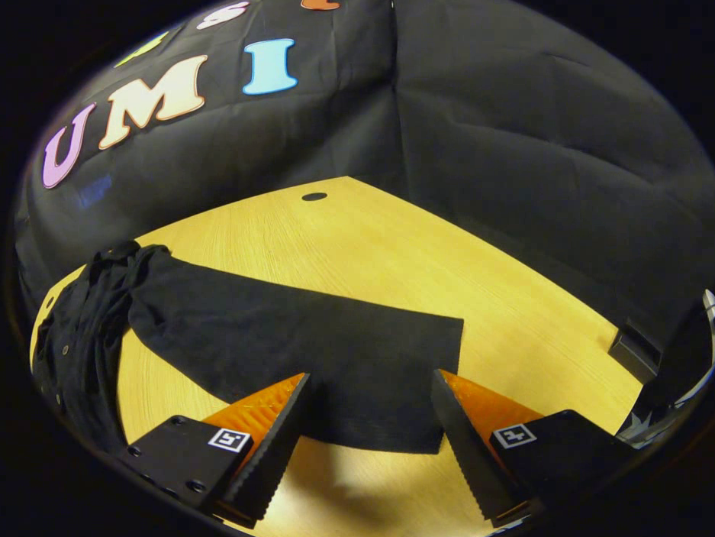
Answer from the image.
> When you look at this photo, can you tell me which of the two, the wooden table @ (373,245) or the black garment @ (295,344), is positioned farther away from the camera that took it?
The wooden table.
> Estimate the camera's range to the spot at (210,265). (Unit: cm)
27.5 centimetres.
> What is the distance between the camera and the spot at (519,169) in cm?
54.1 centimetres.
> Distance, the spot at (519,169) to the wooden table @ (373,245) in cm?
57.0 centimetres.
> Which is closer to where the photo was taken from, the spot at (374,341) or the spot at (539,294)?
The spot at (374,341).
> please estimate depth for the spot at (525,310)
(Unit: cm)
19.1 centimetres.
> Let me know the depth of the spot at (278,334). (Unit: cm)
18.2 centimetres.
